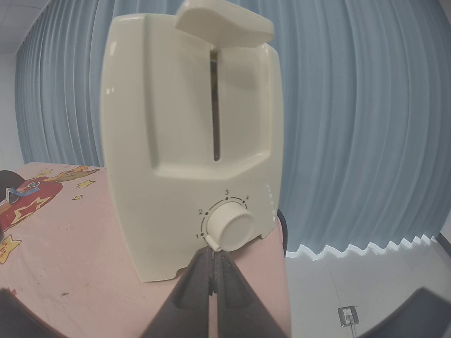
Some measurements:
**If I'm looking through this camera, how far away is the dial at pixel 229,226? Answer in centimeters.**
8.4 centimeters

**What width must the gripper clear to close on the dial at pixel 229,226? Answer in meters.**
0.032 meters

